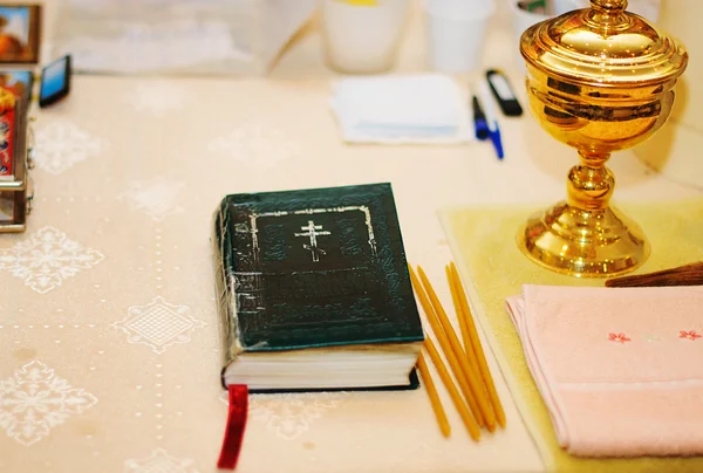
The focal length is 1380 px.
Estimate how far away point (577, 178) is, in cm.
104.9
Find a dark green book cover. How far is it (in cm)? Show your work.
Location: (312, 271)
Edge pixels: (216, 266), (408, 275)
Apparent size = √((408 - 216)² + (275 - 266)²) = 192 px
True size ≈ 13.3 cm
Distance = focal length · true size / apparent size = 1380 · 13.3 / 192 = 95.6 cm
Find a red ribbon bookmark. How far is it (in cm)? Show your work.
Location: (234, 426)
Edge pixels: (227, 468), (241, 384)
Apparent size = √((241 - 227)² + (468 - 384)²) = 85 px
True size ≈ 5.5 cm
Distance = focal length · true size / apparent size = 1380 · 5.5 / 85 = 89.3 cm
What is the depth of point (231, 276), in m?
0.949
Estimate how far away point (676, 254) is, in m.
1.073
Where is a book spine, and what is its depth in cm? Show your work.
Location: (224, 286)
Edge pixels: (219, 206), (224, 384)
Apparent size = √((224 - 219)² + (384 - 206)²) = 178 px
True size ≈ 12.3 cm
Distance = focal length · true size / apparent size = 1380 · 12.3 / 178 = 95.4 cm
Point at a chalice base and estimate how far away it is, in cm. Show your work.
Location: (584, 241)
Edge pixels: (518, 234), (649, 248)
Apparent size = √((649 - 518)² + (248 - 234)²) = 132 px
True size ≈ 10.1 cm
Distance = focal length · true size / apparent size = 1380 · 10.1 / 132 = 105.6 cm
